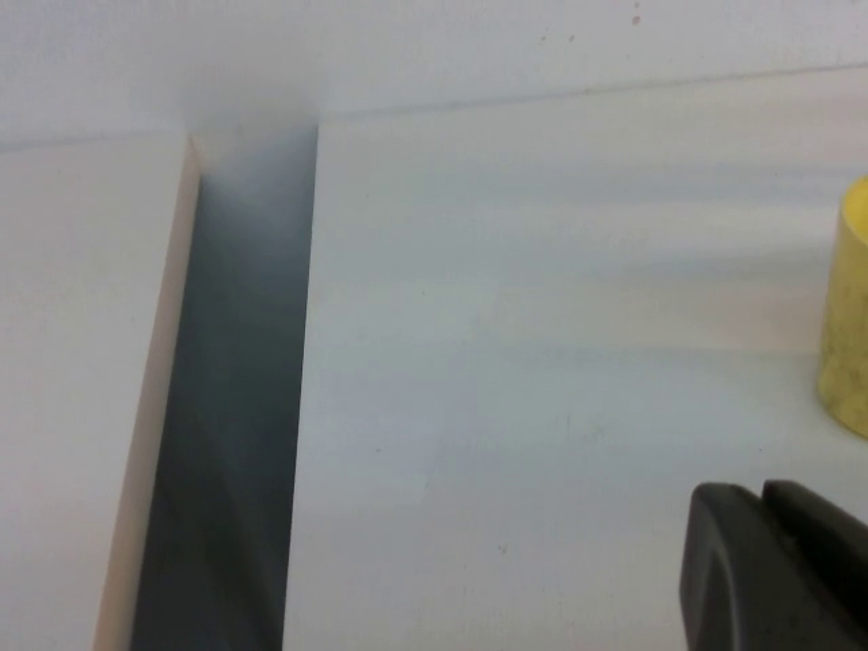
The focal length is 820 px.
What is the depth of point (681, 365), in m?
0.370
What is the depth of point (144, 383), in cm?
40.5
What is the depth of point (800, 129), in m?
0.526
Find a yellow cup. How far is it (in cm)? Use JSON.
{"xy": [842, 383], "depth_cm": 31.8}
